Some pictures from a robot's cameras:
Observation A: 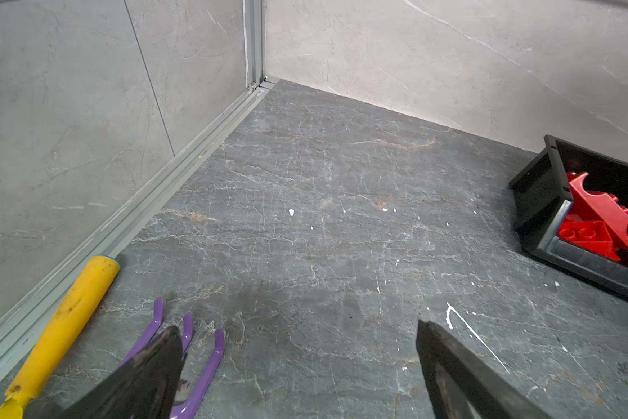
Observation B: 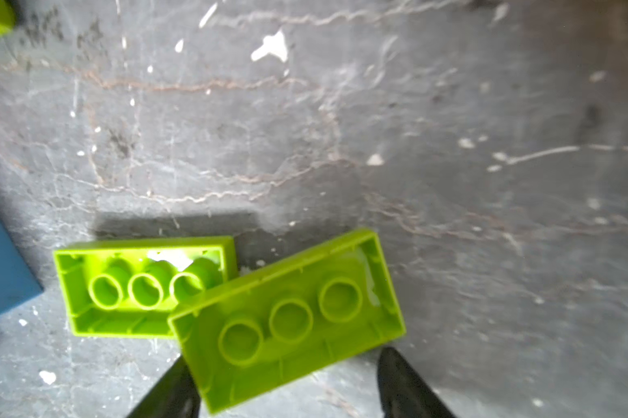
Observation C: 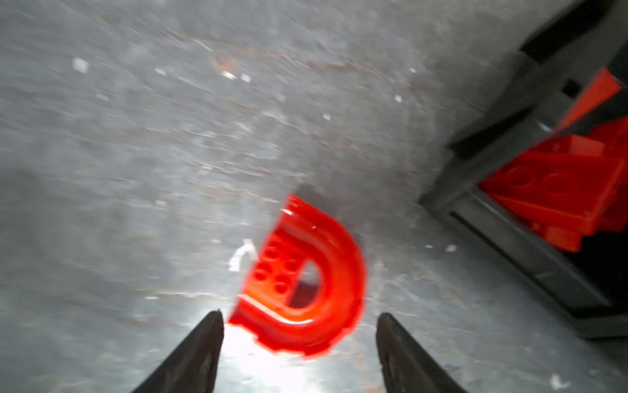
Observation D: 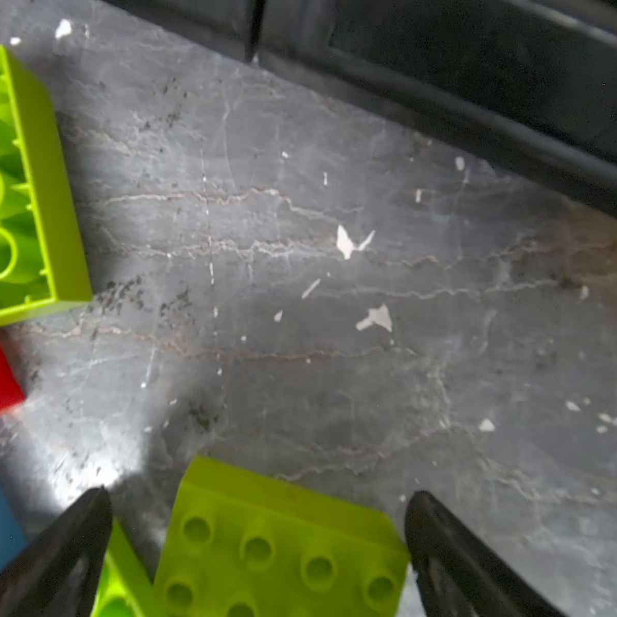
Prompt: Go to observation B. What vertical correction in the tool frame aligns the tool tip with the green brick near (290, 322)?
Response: up 2.0 cm

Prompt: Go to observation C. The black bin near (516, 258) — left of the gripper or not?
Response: no

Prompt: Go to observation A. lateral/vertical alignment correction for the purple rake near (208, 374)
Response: left 7.7 cm; down 11.7 cm

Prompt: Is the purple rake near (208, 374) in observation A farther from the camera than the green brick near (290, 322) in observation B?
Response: yes

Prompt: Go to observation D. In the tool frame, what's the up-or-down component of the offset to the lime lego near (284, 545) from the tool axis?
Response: down 0.4 cm

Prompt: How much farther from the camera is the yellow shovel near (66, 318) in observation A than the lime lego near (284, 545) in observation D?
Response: 10.0 cm

